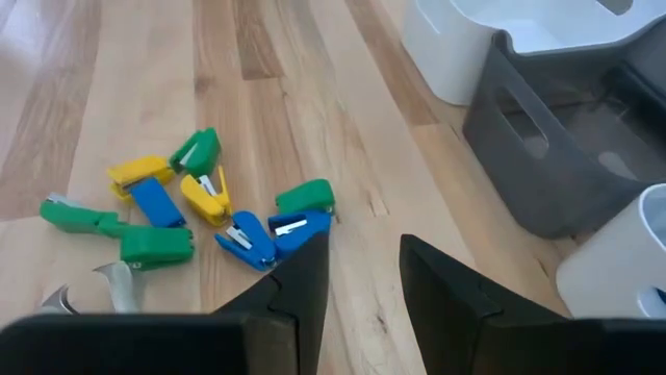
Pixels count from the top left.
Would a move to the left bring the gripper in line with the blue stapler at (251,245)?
yep
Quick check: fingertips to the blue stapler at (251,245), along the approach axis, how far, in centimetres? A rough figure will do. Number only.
8
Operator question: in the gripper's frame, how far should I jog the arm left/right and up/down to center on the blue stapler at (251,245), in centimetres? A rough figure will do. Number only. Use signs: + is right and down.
[-6, 5]
